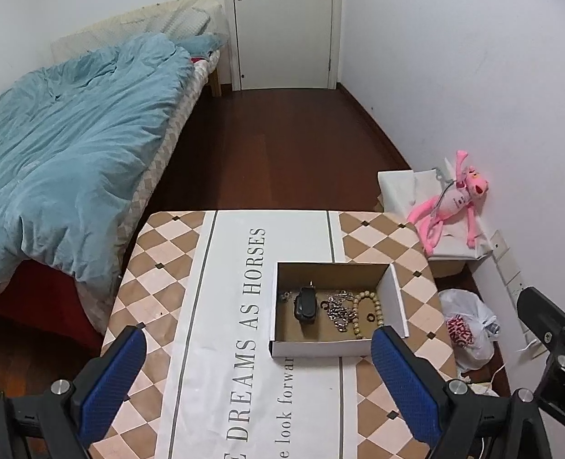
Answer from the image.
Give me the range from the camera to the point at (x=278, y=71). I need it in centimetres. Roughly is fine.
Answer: About 216 centimetres.
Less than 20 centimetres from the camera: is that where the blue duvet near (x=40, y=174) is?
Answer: Nope.
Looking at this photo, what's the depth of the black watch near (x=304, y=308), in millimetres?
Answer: About 361 millimetres.
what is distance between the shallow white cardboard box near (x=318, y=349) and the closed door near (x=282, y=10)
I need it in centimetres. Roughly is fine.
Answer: About 236 centimetres.
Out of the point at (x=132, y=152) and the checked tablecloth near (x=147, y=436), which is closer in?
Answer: The checked tablecloth near (x=147, y=436).
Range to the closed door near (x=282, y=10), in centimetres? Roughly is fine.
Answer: About 173 centimetres.
